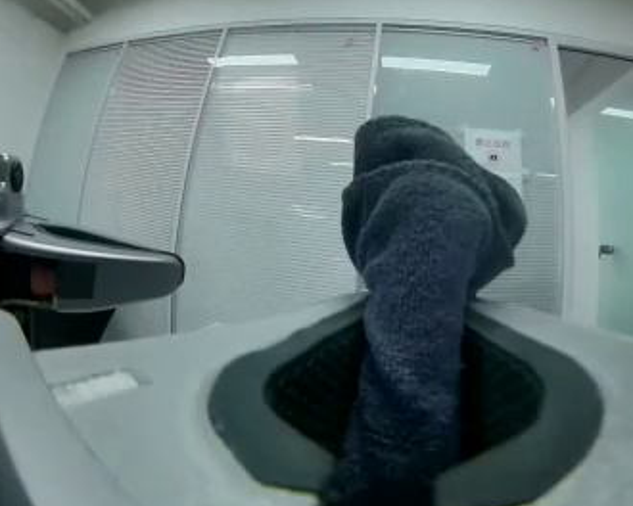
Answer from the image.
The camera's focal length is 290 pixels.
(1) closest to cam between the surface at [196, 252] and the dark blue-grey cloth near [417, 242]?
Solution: dark blue-grey cloth near [417, 242]
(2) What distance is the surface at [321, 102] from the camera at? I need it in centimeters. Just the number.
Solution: 154.6
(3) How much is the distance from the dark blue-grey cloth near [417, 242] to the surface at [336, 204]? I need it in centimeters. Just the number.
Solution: 148.2
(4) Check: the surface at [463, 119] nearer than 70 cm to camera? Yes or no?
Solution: No.
